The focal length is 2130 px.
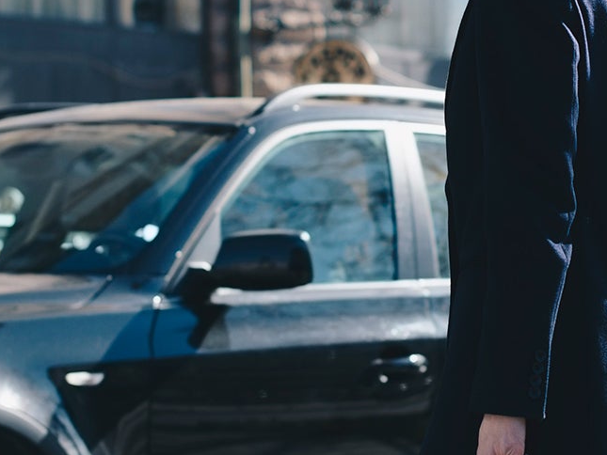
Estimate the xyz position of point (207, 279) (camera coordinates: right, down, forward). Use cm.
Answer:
(-27, 15, 604)

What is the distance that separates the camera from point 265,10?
2175 cm

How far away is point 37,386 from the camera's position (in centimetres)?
566

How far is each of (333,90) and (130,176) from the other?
0.85 metres

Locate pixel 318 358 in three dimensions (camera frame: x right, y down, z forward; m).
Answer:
(0.04, 0.38, 6.25)

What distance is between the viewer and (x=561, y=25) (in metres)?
3.29

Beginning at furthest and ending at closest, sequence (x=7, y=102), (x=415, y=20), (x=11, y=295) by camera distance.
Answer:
(x=415, y=20) → (x=7, y=102) → (x=11, y=295)

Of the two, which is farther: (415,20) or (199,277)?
(415,20)

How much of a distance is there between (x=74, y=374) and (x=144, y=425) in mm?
258

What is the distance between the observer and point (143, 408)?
5.87m

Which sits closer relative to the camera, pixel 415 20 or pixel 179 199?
pixel 179 199

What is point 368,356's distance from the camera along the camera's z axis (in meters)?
6.38

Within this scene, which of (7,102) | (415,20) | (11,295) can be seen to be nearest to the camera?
(11,295)

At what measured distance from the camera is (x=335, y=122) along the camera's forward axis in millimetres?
6732

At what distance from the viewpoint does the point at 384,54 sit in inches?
906

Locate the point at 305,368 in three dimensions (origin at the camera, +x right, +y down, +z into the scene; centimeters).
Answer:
(1, 41, 622)

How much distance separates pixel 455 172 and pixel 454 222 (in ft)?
0.27

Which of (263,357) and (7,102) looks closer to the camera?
(263,357)

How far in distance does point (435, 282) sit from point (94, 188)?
111cm

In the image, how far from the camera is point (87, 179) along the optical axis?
6.50m

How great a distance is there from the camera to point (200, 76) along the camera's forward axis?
846 inches

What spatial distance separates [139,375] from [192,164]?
80cm

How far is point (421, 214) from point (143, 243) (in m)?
1.05
